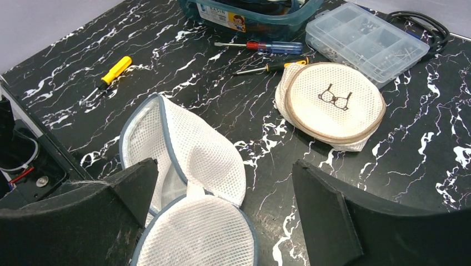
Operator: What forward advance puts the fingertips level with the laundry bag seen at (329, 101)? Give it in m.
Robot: 0.237
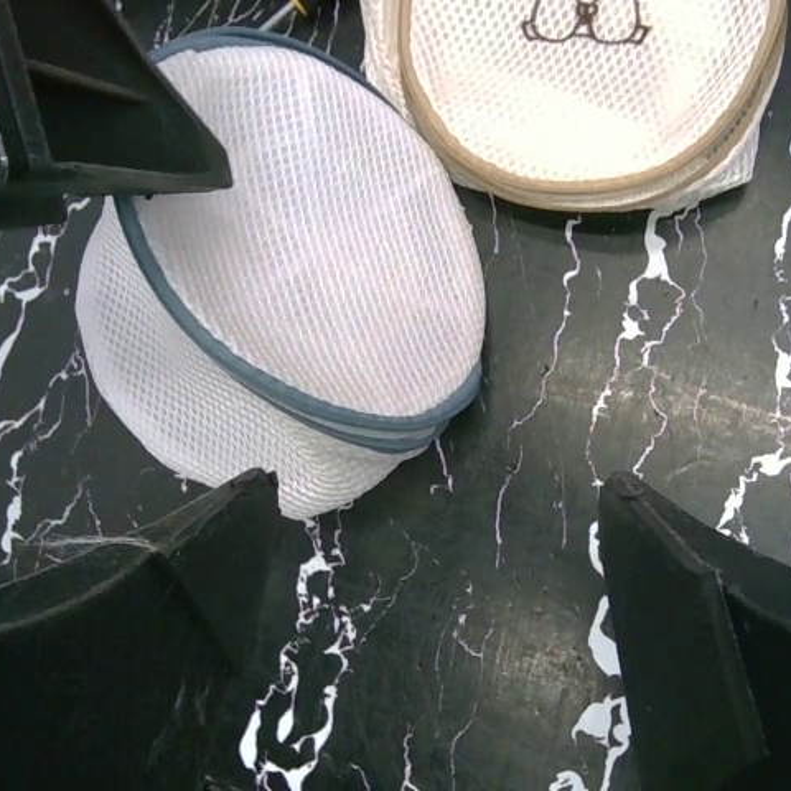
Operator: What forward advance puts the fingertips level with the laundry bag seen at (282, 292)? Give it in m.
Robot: 0.109
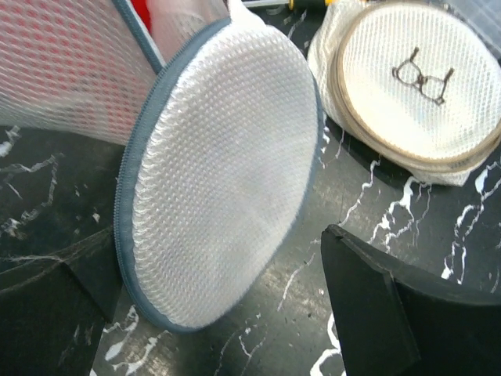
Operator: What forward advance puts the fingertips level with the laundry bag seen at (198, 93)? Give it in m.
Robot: 0.014
